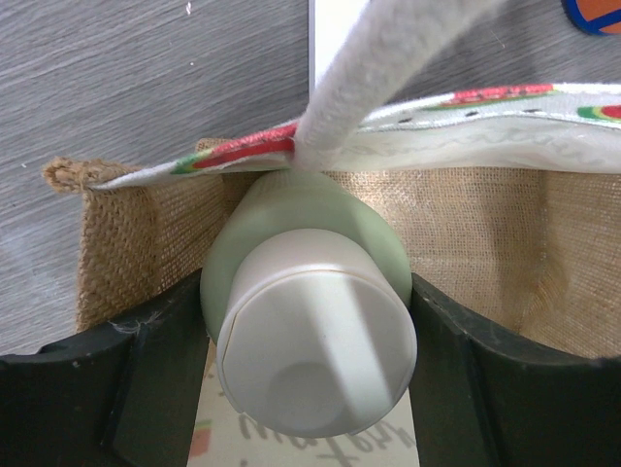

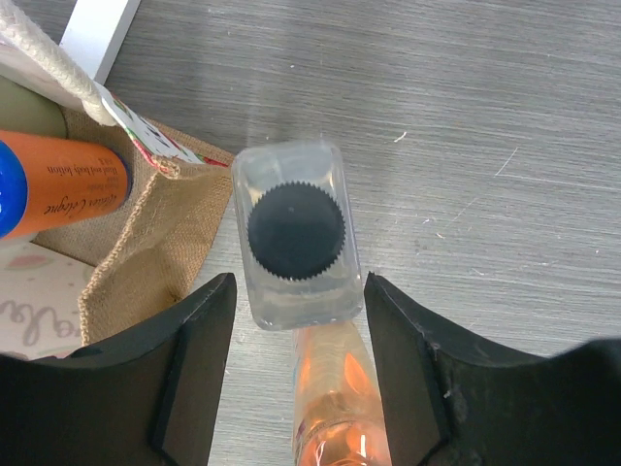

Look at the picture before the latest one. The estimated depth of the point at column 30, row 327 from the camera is 0.245 meters.
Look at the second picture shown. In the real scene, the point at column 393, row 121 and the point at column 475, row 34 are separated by 0.092 meters, point to point.
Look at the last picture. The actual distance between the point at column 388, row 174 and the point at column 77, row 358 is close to 0.276 meters.
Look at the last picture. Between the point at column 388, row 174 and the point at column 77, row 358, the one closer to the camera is the point at column 77, row 358.
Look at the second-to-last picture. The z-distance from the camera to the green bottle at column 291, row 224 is 0.118 meters.
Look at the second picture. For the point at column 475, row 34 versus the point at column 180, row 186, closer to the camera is the point at column 180, row 186.
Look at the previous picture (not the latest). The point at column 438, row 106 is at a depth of 0.090 meters.
